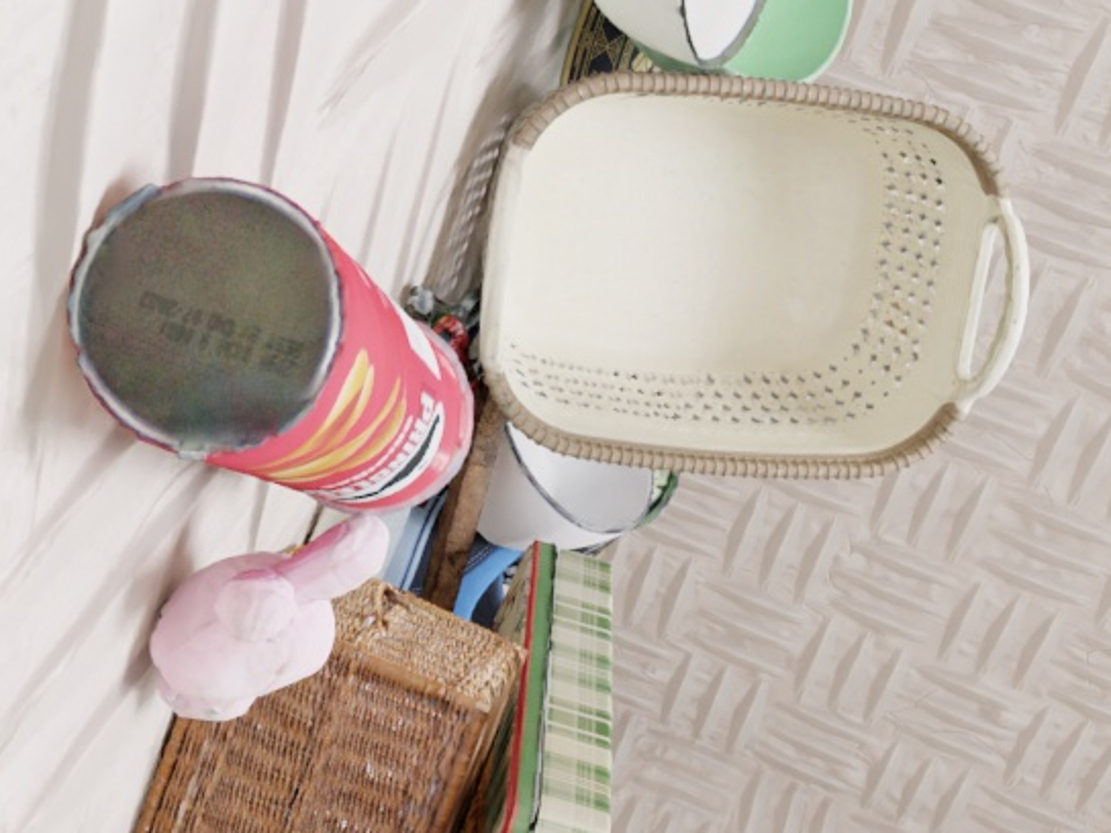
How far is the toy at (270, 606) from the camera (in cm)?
62.5
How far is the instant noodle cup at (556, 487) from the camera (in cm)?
111.3
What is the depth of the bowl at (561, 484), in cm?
99.3
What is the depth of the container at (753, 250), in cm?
89.0
